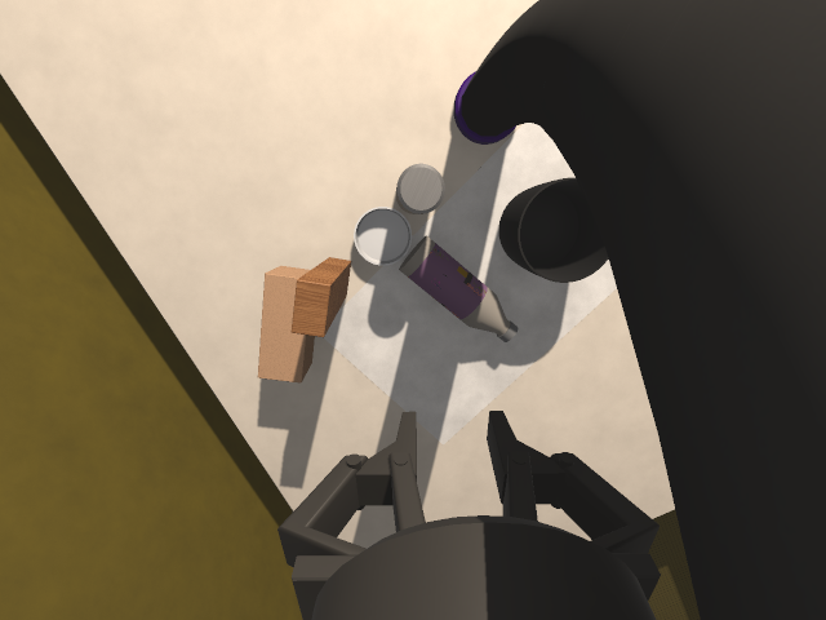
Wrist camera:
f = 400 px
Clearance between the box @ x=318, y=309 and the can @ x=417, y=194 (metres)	0.103
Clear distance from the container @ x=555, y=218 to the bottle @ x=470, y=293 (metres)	0.051
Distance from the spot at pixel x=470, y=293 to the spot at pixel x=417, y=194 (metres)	0.165
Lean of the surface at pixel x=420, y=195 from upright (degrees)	90
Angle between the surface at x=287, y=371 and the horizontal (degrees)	0
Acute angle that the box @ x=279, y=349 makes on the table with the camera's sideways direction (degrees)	81
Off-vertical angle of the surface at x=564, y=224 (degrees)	90
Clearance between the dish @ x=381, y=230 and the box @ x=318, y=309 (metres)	0.019
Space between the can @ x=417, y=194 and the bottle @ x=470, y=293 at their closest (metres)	0.031
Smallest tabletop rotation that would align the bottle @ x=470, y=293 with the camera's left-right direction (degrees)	40
